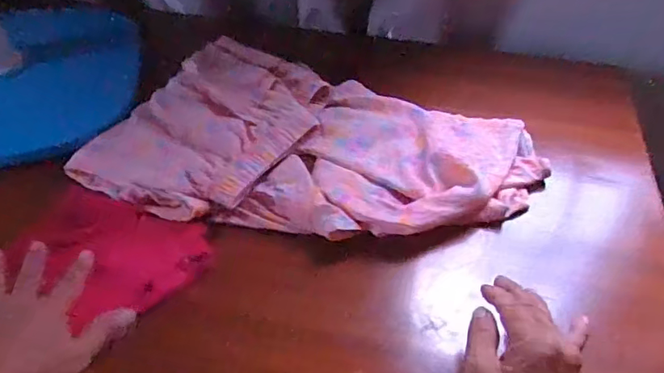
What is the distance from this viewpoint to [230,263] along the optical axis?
473mm

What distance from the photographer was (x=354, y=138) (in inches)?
21.34

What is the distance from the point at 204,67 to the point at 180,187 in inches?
7.27

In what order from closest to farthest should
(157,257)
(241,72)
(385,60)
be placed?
1. (157,257)
2. (241,72)
3. (385,60)

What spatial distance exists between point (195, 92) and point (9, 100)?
0.235 meters

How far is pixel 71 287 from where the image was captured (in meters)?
0.418

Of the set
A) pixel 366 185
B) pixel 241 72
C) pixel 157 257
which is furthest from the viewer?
pixel 241 72

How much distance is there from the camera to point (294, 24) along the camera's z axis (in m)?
0.758

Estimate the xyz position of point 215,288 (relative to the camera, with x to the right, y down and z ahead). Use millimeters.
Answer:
(-103, 90, 465)

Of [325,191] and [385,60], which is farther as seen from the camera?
[385,60]

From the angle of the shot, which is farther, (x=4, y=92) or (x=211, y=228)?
(x=4, y=92)

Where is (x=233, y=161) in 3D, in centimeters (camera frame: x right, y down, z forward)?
(-9.1, -2.4, 49.0)

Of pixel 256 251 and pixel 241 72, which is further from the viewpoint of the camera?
pixel 241 72

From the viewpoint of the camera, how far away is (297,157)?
0.528 meters

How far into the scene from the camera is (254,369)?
45.7cm

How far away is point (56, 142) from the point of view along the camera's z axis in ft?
2.186

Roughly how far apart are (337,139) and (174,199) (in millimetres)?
173

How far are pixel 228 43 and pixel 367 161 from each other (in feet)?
0.828

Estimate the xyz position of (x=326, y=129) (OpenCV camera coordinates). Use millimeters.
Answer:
(-5, -59, 553)

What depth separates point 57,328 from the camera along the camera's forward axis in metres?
0.378

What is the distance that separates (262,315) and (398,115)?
0.246m

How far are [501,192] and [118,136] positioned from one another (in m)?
0.384

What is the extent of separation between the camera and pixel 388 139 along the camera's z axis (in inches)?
21.22
